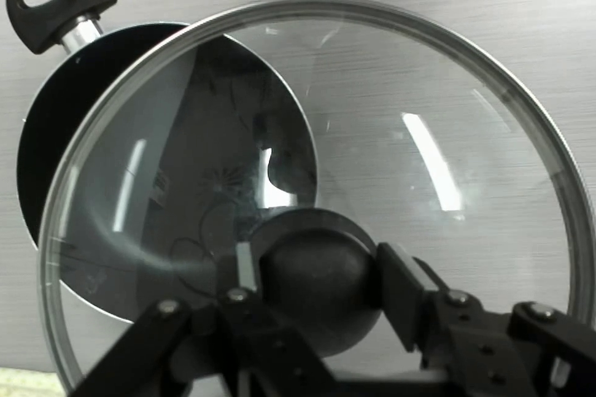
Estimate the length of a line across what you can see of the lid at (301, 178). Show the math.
True span ~ 23.3 cm
Edges: (45, 209), (566, 147)
Span in pixels = sqrt((566 - 45)**2 + (209 - 147)**2) = 525 px
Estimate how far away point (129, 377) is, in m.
0.093
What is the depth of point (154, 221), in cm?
22.9
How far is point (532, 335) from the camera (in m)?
0.115
